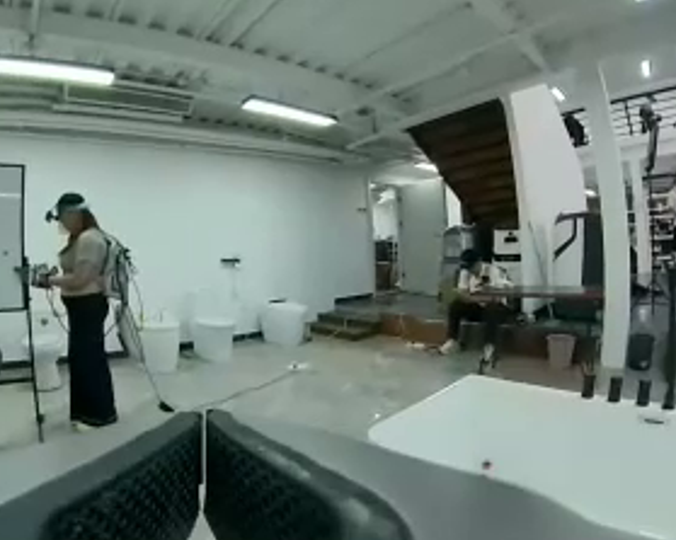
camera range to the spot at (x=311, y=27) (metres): 2.7
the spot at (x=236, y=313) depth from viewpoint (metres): 4.3
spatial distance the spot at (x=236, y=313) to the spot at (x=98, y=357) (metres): 2.4
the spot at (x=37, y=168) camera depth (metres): 2.6
